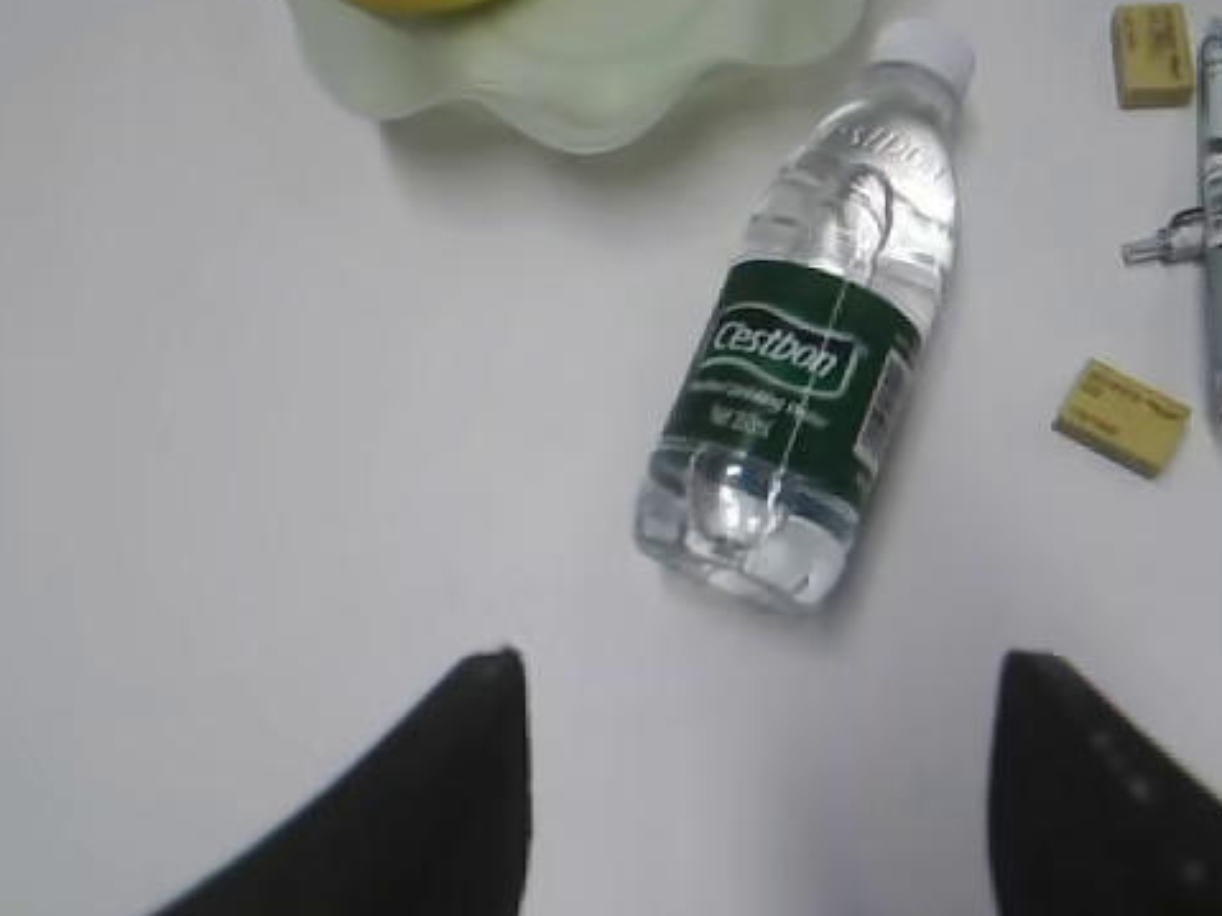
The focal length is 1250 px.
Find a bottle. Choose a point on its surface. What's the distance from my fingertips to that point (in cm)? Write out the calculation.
Where the fingertips would meet: at (756, 775), depth ~ 12.0 cm
Bottle: at (804, 350), depth ~ 32.4 cm
Forward = object depth - fingertip depth = 32.4 - 12.0 = 20.4 cm
Right of the fingertips ~ 1.7 cm
Down from the fingertips ~ -4.9 cm
Straight-line distance = sqrt(forward**2 + right**2 + down**2) = sqrt(20.4**2 + 1.7**2 + (-4.9)**2) = 21.0 cm
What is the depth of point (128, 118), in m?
0.435
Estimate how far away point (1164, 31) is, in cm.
39.9
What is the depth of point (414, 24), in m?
0.423
